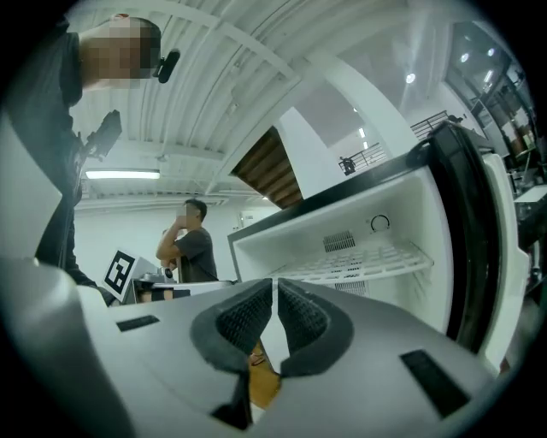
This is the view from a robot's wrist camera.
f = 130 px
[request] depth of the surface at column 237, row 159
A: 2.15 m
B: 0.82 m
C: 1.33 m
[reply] A: 2.15 m
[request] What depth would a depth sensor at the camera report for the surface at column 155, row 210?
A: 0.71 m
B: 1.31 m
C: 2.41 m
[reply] C: 2.41 m
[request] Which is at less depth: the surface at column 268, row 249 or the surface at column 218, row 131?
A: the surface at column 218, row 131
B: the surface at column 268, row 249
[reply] B: the surface at column 268, row 249
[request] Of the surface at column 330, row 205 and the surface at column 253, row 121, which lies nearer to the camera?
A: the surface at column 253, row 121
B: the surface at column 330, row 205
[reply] B: the surface at column 330, row 205
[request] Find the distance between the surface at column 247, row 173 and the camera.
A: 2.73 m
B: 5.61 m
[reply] A: 2.73 m
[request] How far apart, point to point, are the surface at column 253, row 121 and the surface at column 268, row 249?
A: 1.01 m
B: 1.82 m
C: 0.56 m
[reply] B: 1.82 m
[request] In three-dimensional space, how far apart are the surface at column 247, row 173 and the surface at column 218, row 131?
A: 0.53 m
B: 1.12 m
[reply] B: 1.12 m
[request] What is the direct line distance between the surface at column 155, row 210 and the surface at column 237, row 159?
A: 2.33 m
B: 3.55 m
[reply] A: 2.33 m
